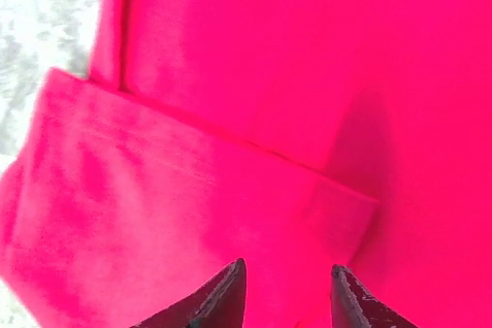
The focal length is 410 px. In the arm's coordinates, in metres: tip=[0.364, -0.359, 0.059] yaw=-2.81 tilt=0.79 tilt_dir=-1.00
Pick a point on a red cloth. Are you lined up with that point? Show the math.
Red cloth: at (260, 109)
Spot straight below the gripper: (311, 254)
Offset right in the picture ~ -0.024 m
Offset up in the picture ~ 0.065 m
Picture right, in the arm's axes = (cos(yaw), sin(yaw)) = (cos(-2.81), sin(-2.81)) = (-0.946, -0.326)
Picture up, in the arm's axes = (-sin(yaw), cos(yaw)) = (0.326, -0.946)
Move = offset right * picture right + offset up * picture up = -0.024 * (-0.946, -0.326) + 0.065 * (0.326, -0.946) = (0.044, -0.054) m
New position = tip + move = (0.364, -0.359) + (0.044, -0.054) = (0.408, -0.413) m
Length of the move = sqrt(0.044**2 + (-0.054)**2) = 0.070 m
Lined up (within 0.02 m)? 0.070 >= 0.02, so no
